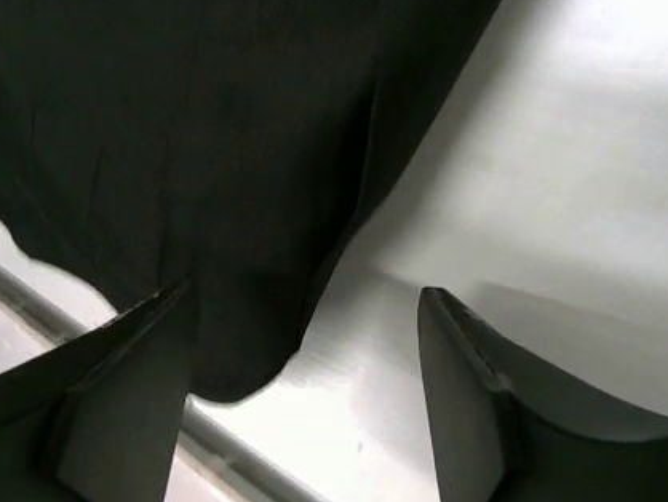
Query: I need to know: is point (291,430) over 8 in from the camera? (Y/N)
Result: Y
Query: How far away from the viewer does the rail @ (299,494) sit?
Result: about 10.6 in
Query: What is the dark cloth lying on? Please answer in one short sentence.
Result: The dark cloth is lying on a pale, smooth surface.
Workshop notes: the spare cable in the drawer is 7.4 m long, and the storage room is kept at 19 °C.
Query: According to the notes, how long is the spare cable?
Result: 7.4 m long
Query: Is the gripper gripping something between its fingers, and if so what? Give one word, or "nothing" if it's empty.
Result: Nothing
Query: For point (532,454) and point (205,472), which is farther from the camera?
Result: point (205,472)
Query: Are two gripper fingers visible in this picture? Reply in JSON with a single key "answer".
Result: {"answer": "yes"}
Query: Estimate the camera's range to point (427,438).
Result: about 7.9 in
